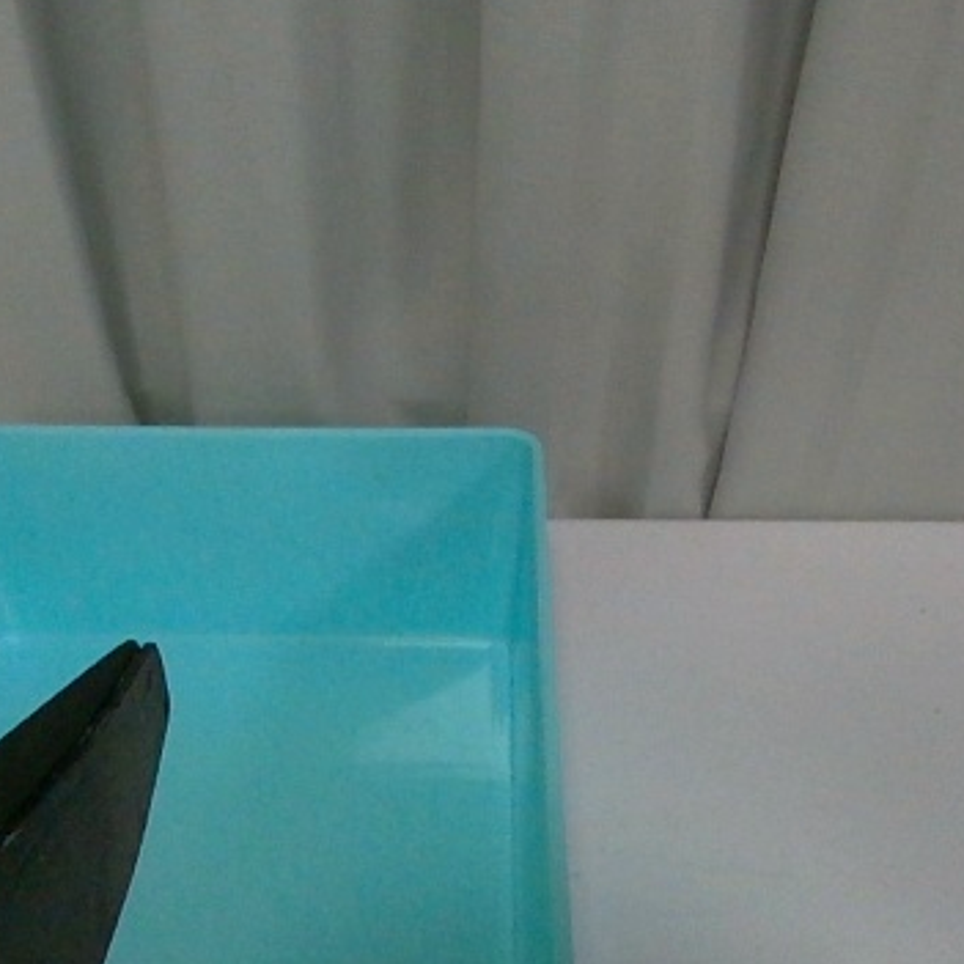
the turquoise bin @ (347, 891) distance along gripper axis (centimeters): 16.2
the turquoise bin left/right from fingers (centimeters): 5.7 left
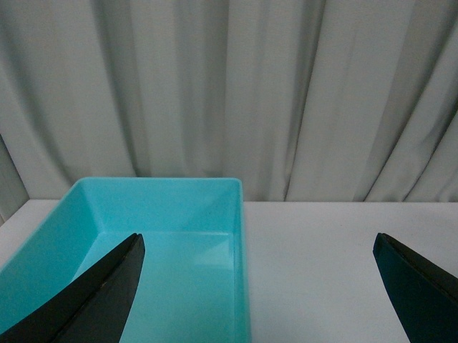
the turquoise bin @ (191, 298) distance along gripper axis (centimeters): 16.2
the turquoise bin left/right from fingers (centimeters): 5.7 left
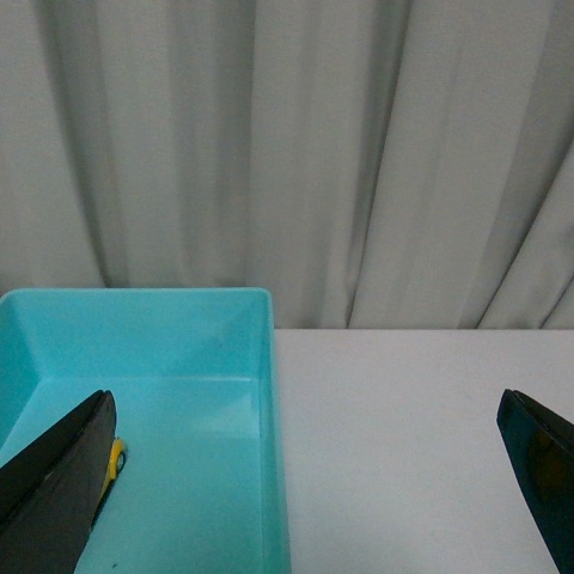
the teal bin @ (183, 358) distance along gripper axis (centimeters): 29.1
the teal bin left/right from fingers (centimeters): 7.9 left
